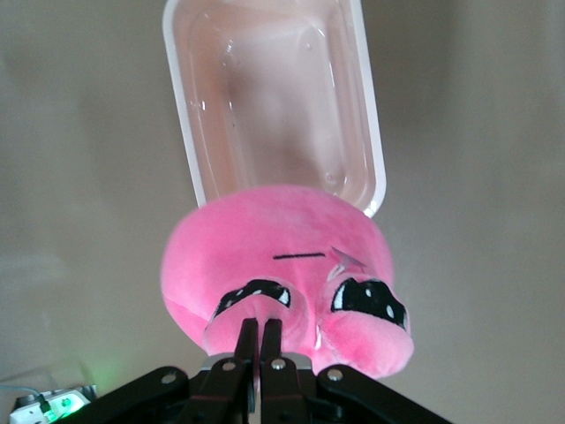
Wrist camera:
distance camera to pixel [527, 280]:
55 cm
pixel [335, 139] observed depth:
54 cm
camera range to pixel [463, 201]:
54 cm
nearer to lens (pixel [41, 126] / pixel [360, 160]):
pixel [360, 160]
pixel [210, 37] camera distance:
49 cm
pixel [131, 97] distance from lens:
56 cm
